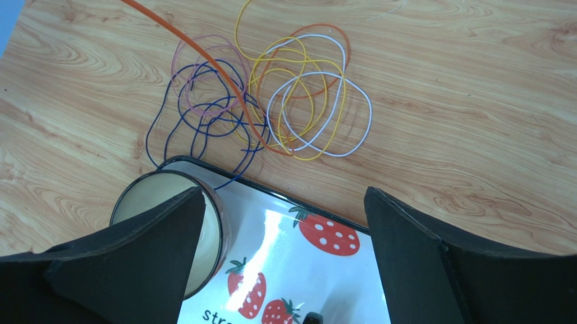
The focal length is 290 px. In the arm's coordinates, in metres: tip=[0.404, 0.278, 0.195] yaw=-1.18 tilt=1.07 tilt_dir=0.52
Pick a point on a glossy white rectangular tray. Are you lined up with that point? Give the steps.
Glossy white rectangular tray: pixel (271, 193)
Spot straight below the gripper: (324, 202)
Gap right in the image ~ -0.055 m
Gap up in the image ~ 0.010 m
Image right, in the arm's axes = (cos(yaw), sin(yaw)) = (cos(-1.18), sin(-1.18)) = (0.381, -0.925)
Image up, in the arm's axes = (-sin(yaw), cos(yaw)) = (0.925, 0.381)
Move = gap right * image right + gap up * image up = -0.055 * (0.381, -0.925) + 0.010 * (0.925, 0.381) = (-0.012, 0.055) m
Goal = tip + move = (0.404, 0.278) + (-0.012, 0.055) = (0.392, 0.333) m
Distance to move = sqrt((-0.012)**2 + 0.055**2) = 0.056 m
Lined up (within 0.02 m)? 0.056 >= 0.02, so no
